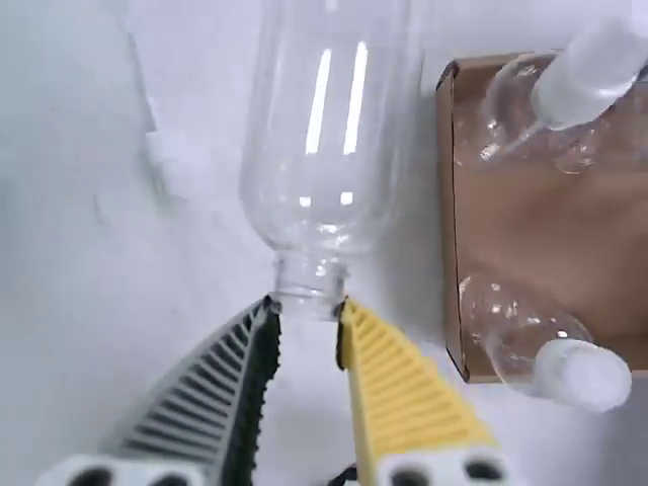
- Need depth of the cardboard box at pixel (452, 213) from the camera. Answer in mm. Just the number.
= 240
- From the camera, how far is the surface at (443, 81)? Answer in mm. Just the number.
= 246
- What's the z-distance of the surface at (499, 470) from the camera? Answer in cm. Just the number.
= 7.6
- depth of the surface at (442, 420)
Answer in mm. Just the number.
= 89
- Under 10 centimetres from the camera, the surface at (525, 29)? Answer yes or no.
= no
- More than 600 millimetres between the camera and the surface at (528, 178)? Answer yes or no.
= no
